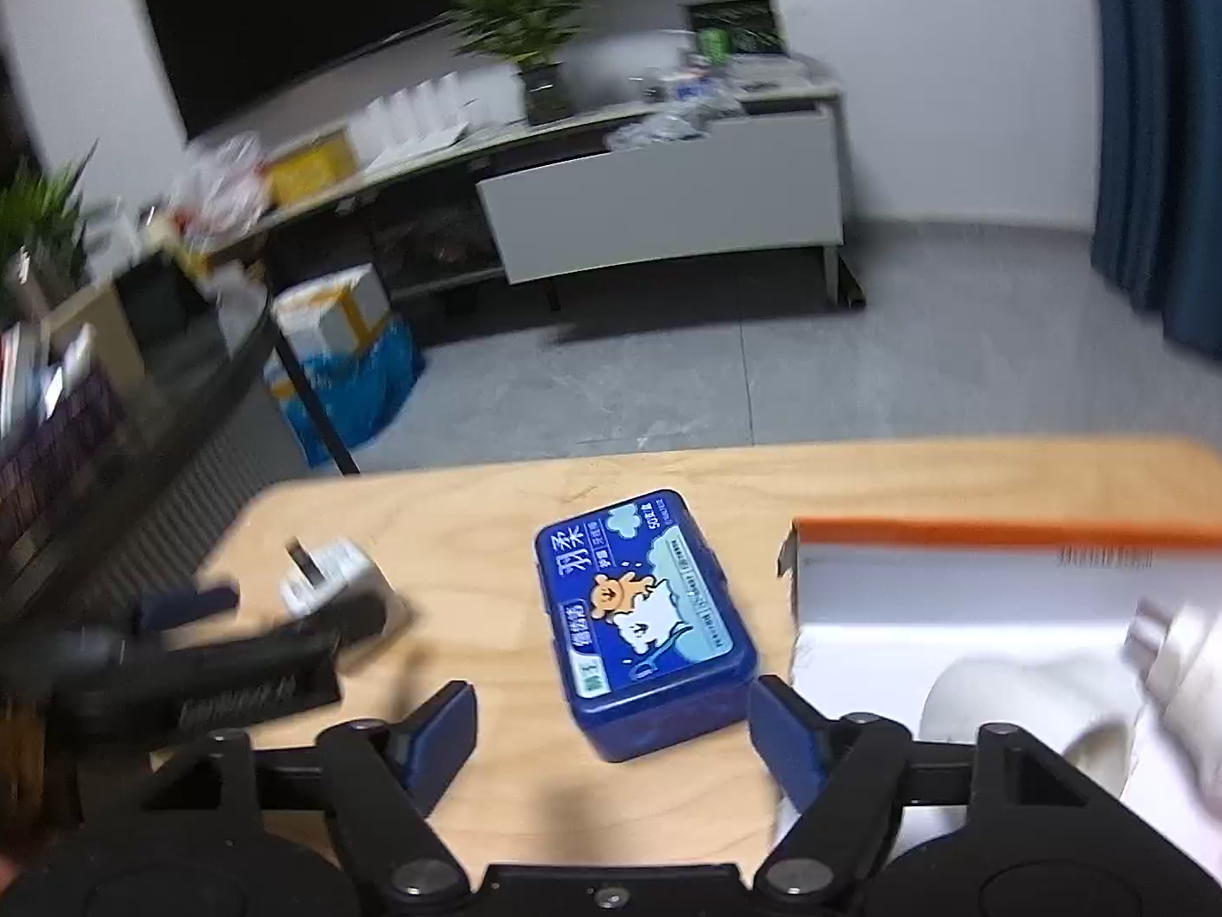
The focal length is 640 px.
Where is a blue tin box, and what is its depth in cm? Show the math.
Position in the image: (653, 646)
Edge pixels: (555, 652), (729, 597)
Apparent size = √((729 - 555)² + (652 - 597)²) = 182 px
Real size ≈ 5.5 cm
Depth = focal length · real size / apparent size = 640 · 5.5 / 182 = 19.3 cm
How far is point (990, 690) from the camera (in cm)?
13.8
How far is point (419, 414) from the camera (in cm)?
121.2
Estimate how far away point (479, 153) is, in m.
1.04
